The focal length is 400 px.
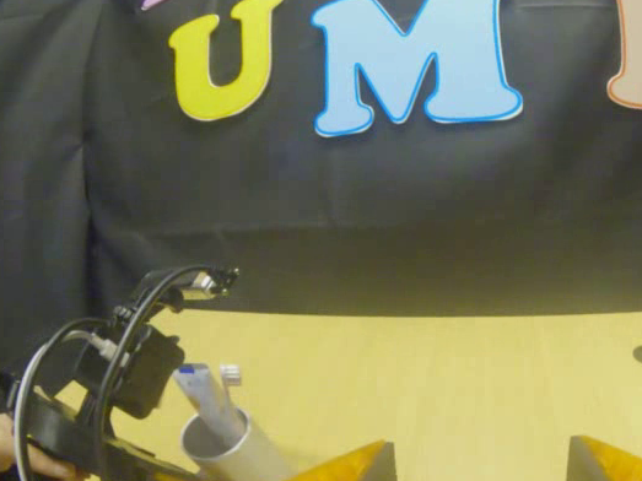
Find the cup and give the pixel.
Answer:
[242, 453]

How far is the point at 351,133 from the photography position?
68.4cm

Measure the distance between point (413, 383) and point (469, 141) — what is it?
0.416 meters

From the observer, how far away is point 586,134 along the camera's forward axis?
46.1 centimetres

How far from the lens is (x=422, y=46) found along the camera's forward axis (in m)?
0.567

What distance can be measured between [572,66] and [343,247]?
20.75 inches

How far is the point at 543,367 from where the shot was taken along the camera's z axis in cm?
43.5

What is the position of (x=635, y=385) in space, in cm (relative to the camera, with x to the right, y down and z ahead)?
(37.2, 20.6, 33.7)

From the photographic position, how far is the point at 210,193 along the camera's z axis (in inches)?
34.12

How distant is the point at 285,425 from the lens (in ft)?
1.461

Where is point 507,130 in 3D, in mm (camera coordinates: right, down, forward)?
(264, -195, 523)

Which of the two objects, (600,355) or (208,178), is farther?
(208,178)

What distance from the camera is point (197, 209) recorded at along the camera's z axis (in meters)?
0.891

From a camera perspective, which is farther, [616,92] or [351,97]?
[351,97]

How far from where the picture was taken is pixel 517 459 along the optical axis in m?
0.300

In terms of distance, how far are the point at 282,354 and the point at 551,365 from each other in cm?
42.1

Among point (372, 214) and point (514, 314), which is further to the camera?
point (372, 214)

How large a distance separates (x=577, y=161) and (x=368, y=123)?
35.5cm
